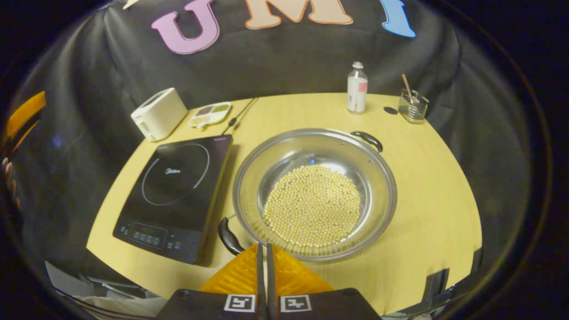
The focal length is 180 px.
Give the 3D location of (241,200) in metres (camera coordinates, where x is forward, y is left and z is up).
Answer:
(0.279, 0.070, -0.076)

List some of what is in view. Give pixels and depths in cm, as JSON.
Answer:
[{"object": "pot", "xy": [314, 191], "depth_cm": 33.5}, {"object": "cooktop", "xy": [176, 191], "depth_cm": 31.0}]

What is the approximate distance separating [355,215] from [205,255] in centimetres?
28.4

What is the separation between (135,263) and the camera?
0.224 m

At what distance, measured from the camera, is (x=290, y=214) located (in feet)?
1.001

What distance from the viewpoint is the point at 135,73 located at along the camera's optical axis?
479 mm

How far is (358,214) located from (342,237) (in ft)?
0.177

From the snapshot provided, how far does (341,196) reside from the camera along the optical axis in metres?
0.313

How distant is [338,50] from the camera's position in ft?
1.570

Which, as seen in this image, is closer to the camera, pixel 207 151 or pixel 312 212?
pixel 312 212

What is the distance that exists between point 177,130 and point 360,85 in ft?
2.168

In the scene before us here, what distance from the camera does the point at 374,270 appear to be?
20.7 cm

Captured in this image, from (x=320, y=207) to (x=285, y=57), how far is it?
0.555 metres

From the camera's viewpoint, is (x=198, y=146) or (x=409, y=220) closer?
(x=409, y=220)

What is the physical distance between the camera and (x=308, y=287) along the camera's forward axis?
7.3cm

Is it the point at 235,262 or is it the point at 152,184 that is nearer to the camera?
the point at 235,262

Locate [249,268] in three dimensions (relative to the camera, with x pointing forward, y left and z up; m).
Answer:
(0.091, 0.021, -0.078)

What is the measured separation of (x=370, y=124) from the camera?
477 millimetres
